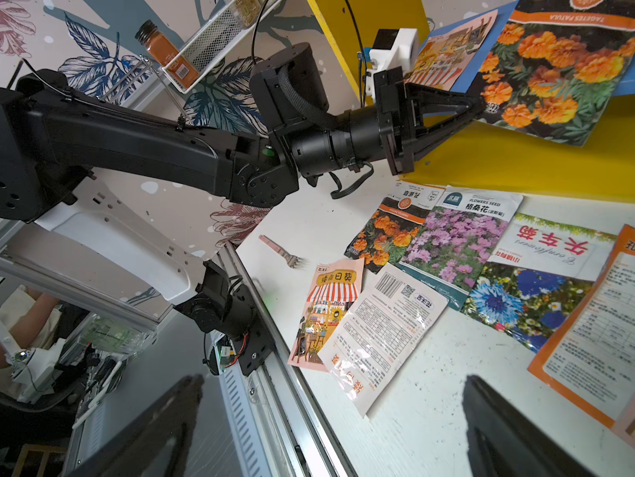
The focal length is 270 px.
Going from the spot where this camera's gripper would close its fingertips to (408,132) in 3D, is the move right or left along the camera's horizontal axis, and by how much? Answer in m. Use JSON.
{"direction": "right", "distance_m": 0.087}

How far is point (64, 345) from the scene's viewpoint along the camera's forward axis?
1086 millimetres

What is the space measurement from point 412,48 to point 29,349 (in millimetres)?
1506

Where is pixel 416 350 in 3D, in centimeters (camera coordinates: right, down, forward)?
(12.7, 13.1, 33.4)

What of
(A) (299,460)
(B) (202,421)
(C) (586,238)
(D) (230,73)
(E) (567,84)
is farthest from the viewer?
(D) (230,73)

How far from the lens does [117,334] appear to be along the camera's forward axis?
0.71 metres

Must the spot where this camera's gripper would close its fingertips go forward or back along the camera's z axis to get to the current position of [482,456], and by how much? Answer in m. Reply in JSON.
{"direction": "back", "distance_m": 0.018}

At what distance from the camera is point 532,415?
0.24m

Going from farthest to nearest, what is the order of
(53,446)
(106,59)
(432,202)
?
(53,446)
(106,59)
(432,202)

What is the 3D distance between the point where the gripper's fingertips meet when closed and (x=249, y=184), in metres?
0.25

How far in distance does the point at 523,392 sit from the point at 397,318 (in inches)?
5.79

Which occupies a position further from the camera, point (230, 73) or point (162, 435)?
point (230, 73)

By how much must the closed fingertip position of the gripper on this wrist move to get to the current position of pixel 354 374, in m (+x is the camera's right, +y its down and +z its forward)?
(0.046, 0.121, 0.265)

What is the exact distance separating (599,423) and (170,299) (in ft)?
1.65

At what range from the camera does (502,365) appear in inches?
10.76

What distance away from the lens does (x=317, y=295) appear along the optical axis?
0.47 m

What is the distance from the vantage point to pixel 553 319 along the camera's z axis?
26.6cm

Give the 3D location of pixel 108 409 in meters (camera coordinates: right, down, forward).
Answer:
(-0.508, 0.387, 0.676)

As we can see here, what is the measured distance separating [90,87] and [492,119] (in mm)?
724

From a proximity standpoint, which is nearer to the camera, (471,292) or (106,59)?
(471,292)

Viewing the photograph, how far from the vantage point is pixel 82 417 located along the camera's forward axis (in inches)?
28.07

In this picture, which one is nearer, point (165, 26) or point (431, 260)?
point (431, 260)

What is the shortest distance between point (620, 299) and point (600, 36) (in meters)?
0.23

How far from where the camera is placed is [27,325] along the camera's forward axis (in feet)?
3.31

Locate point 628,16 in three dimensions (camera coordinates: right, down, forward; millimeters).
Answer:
(269, -179, 217)

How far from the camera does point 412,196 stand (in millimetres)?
467

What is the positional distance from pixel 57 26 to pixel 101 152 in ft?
1.50
